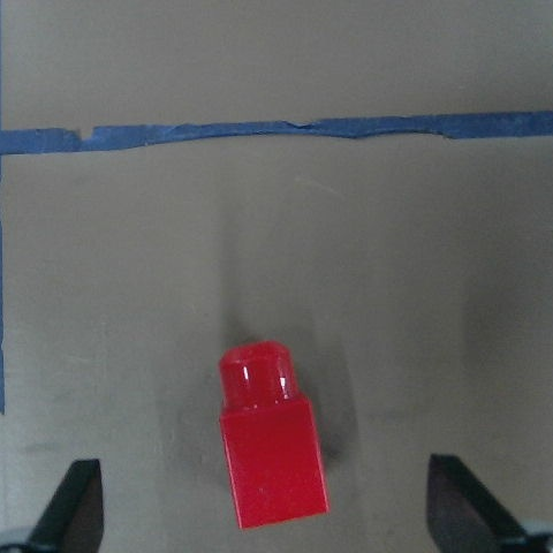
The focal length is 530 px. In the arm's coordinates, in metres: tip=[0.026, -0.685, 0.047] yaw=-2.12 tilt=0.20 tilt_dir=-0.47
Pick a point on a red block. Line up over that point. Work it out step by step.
Red block: at (267, 421)
Where the gripper would land: (260, 458)
Gap right in the image: about 0.003 m
Gap up in the image: about 0.012 m
Image right, in the arm's axes = (cos(yaw), sin(yaw)) = (cos(-2.12), sin(-2.12)) = (-0.522, -0.853)
Image up, in the arm's axes = (-sin(yaw), cos(yaw)) = (0.853, -0.522)
Move = gap right * image right + gap up * image up = 0.003 * (-0.522, -0.853) + 0.012 * (0.853, -0.522) = (0.009, -0.009) m
Goal = tip + move = (0.026, -0.685) + (0.009, -0.009) = (0.035, -0.694) m
Length of the move = sqrt(0.009^2 + (-0.009)^2) = 0.013 m
Lined up to begin with (within 0.02 m)? 0.013 < 0.02, so yes
